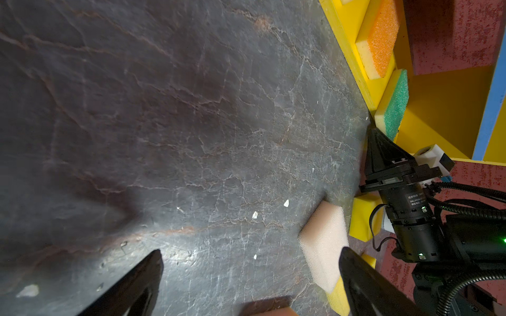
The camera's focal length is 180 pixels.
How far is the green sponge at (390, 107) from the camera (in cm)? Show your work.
True size ~ 12.1 cm
Opposite edges: (382, 132), (405, 69)
Size in pixels = sqrt((405 - 382)**2 + (132 - 69)**2) = 67 px
Distance = focal length * true size / size in pixels = 180 * 12.1 / 67 = 32.5 cm
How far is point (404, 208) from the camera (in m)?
0.274
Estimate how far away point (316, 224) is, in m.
0.231
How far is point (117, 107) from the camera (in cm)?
9.8
